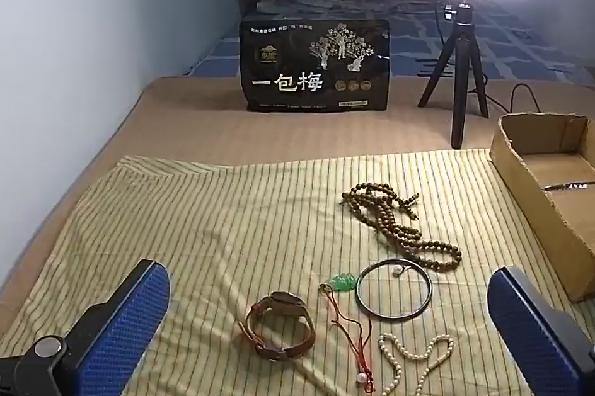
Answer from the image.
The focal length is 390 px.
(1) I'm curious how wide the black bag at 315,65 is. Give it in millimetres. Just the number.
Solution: 154
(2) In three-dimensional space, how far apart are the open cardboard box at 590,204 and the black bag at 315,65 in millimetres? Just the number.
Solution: 449
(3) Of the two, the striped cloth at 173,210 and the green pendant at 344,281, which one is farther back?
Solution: striped cloth
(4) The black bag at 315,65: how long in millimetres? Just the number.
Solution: 239
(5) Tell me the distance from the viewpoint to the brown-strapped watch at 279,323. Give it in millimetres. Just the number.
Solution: 316
